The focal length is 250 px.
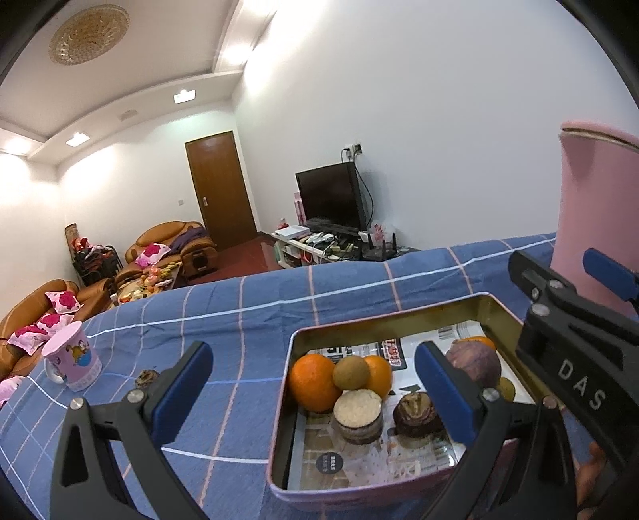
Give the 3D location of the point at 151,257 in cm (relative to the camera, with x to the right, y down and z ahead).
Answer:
(-220.9, -23.1, 284.6)

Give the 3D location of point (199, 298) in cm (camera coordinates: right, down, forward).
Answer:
(-15.4, 3.3, 30.9)

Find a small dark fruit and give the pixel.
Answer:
(147, 377)

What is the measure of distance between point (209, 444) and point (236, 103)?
4646mm

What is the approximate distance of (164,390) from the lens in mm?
66

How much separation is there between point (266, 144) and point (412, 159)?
227.0 cm

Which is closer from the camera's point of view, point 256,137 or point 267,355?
point 267,355

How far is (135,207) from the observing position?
3.234 meters

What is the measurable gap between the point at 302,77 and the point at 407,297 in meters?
2.198

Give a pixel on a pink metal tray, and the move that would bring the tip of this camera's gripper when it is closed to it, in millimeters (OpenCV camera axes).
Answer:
(280, 424), offset (-20, 60, 2)

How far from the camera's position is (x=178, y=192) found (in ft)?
11.725

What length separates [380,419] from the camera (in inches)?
5.46

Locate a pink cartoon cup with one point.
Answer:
[74,356]

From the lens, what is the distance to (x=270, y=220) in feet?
12.059

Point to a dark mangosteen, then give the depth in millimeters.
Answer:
(417, 412), 137 millimeters

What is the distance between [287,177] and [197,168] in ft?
6.953

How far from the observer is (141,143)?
2999 millimetres

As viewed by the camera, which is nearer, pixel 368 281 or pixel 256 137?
pixel 368 281

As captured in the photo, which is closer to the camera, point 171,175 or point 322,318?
point 322,318

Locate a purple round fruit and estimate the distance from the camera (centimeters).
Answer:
(475, 362), 12.1 centimeters

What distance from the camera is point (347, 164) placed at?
138.2cm

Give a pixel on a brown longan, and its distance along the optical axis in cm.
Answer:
(352, 372), 16.2 cm

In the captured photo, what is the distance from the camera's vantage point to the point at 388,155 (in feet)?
4.124
